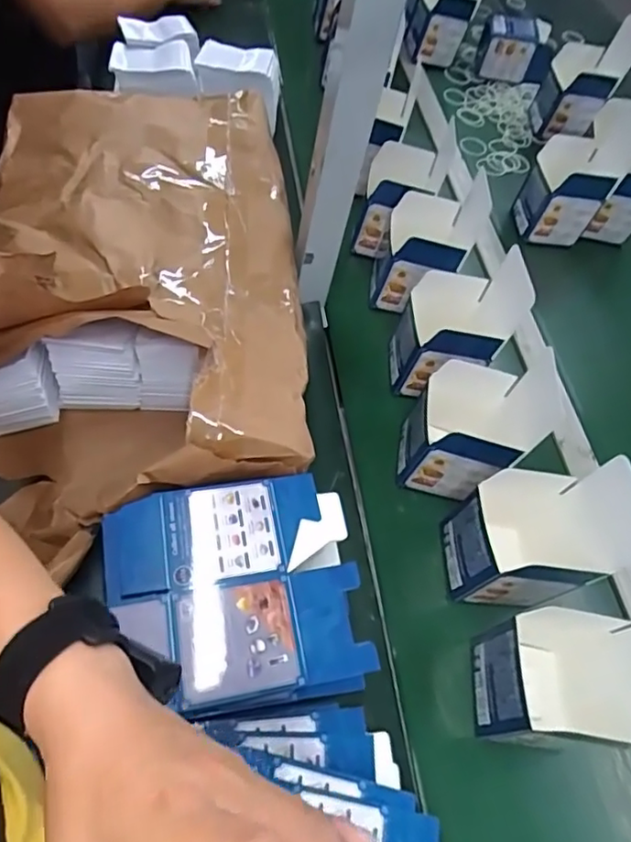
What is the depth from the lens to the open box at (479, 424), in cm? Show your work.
Edge pixels: (403, 424), (557, 424)
Actual span across the view ≈ 15.8 cm
Apparent span = 557 - 403 = 154 px
Focal length ≈ 580 px
Depth = focal length · actual span / apparent span = 580 · 15.8 / 154 = 59.5 cm
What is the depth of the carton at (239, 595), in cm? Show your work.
Edge pixels: (112, 611), (356, 567)
Actual span across the view ≈ 19.5 cm
Apparent span = √((356 - 112)² + (611 - 567)²) = 248 px
Depth = focal length · actual span / apparent span = 580 · 19.5 / 248 = 45.6 cm
